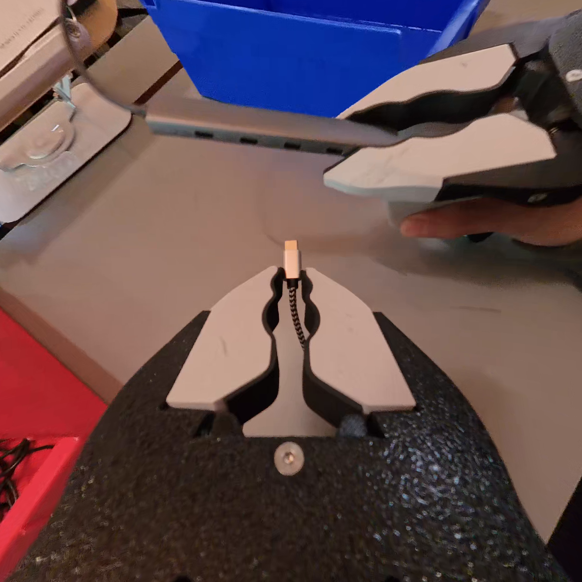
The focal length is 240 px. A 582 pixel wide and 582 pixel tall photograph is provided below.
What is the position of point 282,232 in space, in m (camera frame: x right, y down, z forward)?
(-0.008, -0.059, 0.245)

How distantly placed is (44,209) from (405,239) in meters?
0.441

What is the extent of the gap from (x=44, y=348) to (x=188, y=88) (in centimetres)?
37.4

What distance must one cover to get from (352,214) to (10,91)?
0.336 metres

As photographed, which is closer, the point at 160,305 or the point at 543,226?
the point at 543,226

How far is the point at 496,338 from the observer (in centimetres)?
18.3

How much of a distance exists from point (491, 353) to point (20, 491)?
1.303ft

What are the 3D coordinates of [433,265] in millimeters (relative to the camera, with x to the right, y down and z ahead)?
(121, -21, 208)

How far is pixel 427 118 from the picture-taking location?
12.9 cm

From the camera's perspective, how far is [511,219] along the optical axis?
0.132 metres

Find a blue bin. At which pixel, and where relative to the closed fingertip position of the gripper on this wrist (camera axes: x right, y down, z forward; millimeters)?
[292,53], offset (2, -190, 63)

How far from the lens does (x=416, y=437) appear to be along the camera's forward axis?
56 mm

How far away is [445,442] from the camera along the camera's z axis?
5.5 cm

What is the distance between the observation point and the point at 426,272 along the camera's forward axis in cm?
20.7

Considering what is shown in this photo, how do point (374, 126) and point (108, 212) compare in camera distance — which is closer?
point (374, 126)

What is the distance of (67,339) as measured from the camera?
25.0 centimetres

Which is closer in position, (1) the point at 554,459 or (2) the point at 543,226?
(2) the point at 543,226

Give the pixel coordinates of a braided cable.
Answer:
(296, 315)

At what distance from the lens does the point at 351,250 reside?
22.6 cm

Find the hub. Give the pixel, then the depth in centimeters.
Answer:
[252, 130], 11.6 centimeters
